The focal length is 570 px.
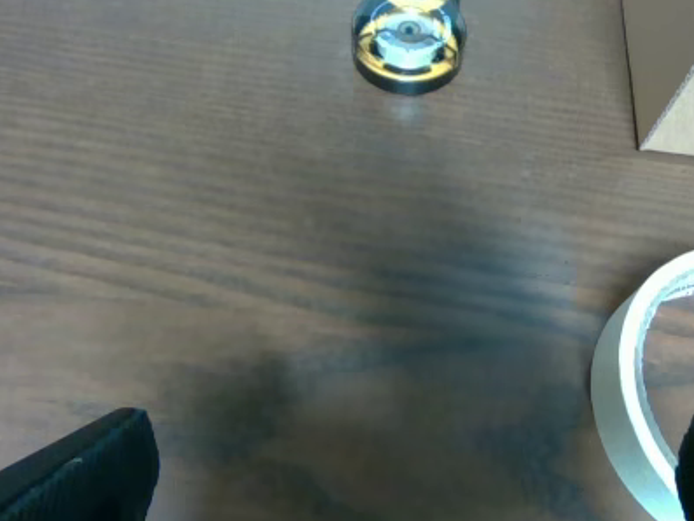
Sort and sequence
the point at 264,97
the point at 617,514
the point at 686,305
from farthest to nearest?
the point at 264,97 → the point at 686,305 → the point at 617,514

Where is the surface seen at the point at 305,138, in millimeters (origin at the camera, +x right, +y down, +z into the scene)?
(-15, -46, 218)

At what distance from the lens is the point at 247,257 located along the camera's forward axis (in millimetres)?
198

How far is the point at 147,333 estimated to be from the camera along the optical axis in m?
0.189

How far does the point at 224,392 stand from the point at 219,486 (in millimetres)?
27

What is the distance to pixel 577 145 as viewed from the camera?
213 mm

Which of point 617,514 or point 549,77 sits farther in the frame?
point 549,77

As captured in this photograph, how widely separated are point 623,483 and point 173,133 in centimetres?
19.5

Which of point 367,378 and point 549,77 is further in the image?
point 549,77

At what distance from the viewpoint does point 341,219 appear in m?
0.203

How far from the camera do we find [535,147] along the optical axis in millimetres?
213

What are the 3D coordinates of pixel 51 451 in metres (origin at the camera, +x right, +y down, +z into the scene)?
(-0.039, 0.025, 0.081)

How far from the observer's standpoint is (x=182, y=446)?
0.174m

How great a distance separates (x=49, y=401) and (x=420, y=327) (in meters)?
0.114

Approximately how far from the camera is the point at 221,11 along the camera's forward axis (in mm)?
249

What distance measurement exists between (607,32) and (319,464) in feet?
0.707

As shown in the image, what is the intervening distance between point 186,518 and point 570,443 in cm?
11.3

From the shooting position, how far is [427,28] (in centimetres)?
22.0

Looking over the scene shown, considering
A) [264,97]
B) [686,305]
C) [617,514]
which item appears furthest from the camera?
[264,97]

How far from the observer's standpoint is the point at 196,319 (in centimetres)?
19.0

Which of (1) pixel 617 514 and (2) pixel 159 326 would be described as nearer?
(1) pixel 617 514

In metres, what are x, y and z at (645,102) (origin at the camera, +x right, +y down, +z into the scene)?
(0.117, -0.062, 0.208)

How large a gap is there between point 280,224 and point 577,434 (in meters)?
0.120
